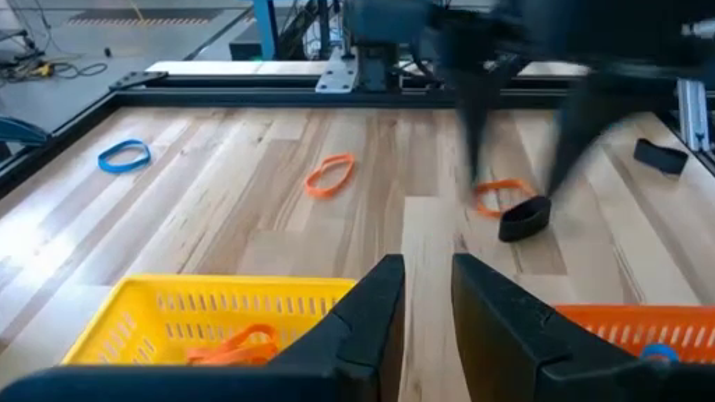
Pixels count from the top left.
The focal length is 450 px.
In this photo, of the spot at pixel (x=700, y=155) and the spot at pixel (x=157, y=95), the more distant one is the spot at pixel (x=157, y=95).
In this photo, of the spot at pixel (x=525, y=127) and the spot at pixel (x=302, y=27), the one closer to the camera is the spot at pixel (x=525, y=127).
Between the spot at pixel (x=3, y=187) and the spot at pixel (x=0, y=106), the one closer to the camera is the spot at pixel (x=3, y=187).
Looking through the camera, the spot at pixel (x=183, y=208) is about 44.9 centimeters away.
